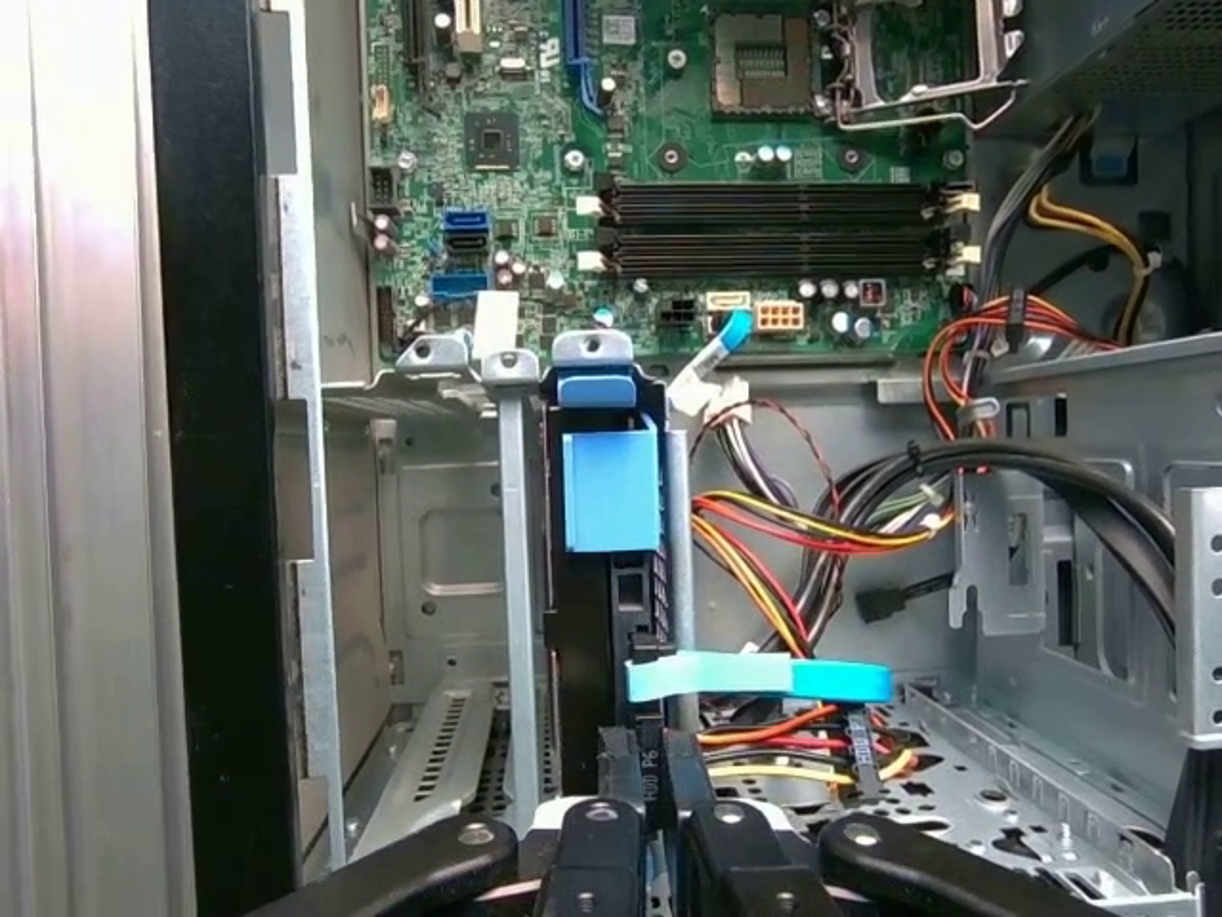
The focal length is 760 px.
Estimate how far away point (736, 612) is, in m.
0.325
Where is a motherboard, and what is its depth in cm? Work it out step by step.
Pixel: (592, 163)
Opposite edges: (369, 180), (961, 180)
Apparent size = 961 - 369 = 592 px
True size ≈ 24.0 cm
Depth = focal length * true size / apparent size = 760 * 24.0 / 592 = 30.8 cm
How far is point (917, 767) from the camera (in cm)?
26.1
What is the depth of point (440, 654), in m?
0.315
